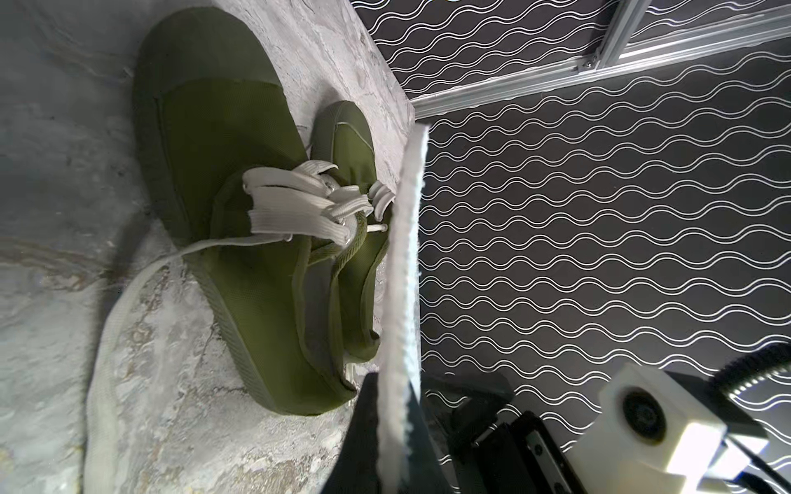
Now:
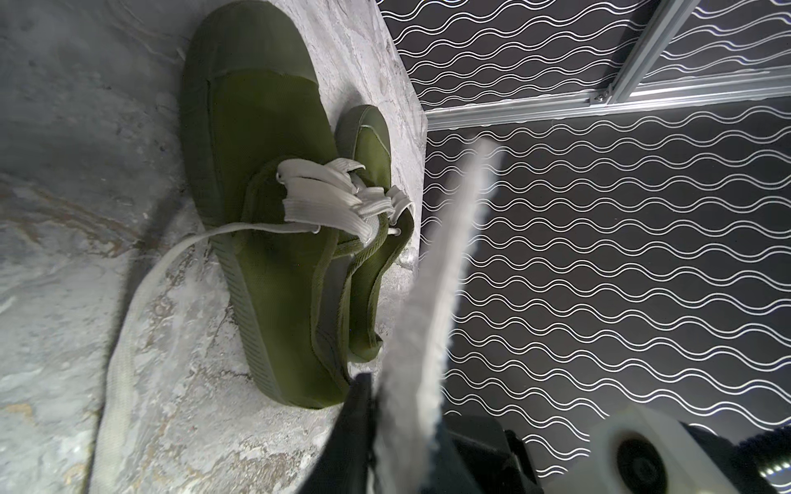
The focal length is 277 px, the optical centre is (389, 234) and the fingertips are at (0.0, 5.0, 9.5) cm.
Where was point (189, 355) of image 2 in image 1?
[176, 378]
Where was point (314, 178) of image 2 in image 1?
[279, 185]
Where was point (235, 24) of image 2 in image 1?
[180, 34]
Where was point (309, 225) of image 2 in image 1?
[277, 235]
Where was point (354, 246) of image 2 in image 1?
[332, 250]
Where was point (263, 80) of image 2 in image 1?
[217, 90]
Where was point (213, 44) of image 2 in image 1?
[159, 58]
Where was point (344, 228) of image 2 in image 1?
[314, 234]
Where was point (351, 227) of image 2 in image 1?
[323, 231]
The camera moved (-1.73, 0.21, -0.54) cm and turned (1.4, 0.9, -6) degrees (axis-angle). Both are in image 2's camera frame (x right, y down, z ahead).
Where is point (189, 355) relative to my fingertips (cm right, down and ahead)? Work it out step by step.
In image 1: (176, 378)
Lens distortion: small
Corrected for the turn = (176, 378) rotated by (-1.4, -0.9, 6) degrees = (152, 365)
Disparity in x = 152 - 189 = -37 px
Pixels from centre = 152 - 389 = -237 px
Depth = (focal length × move right - pixels from centre × move ahead) / disparity = (277 × (-1.73) - (-237) × (-0.54)) / (-37) = (-479.21 - 127.98) / (-37) = -607.19 / (-37) = 16.4 cm
Right of the camera ≈ -11.9 cm
Down from the camera ≈ 6.8 cm
Offset = (right, down, depth) - fingertips = (-11.9, 6.8, 16.4) - (0.0, 5.0, 9.5) = (-11.9, 1.8, 6.9) cm
Between the fingers? no
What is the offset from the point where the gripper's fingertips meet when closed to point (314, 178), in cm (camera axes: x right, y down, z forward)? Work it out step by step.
In image 1: (279, 185)
Lens distortion: small
Corrected for the turn = (279, 185) rotated by (-1.4, -0.9, 6) degrees = (280, 180)
Disparity in x = 280 - 314 = -34 px
Pixels from centre = 280 - 389 = -109 px
Depth = (focal length × move right - pixels from centre × move ahead) / disparity = (277 × (-1.73) - (-109) × (-0.54)) / (-34) = (-479.21 - 58.86) / (-34) = -538.07 / (-34) = 15.8 cm
Right of the camera ≈ -4.3 cm
Down from the camera ≈ -3.0 cm
Offset = (right, down, depth) - fingertips = (-4.3, -3.0, 15.8) - (0.0, 5.0, 9.5) = (-4.3, -8.0, 6.3) cm
Between the fingers? no
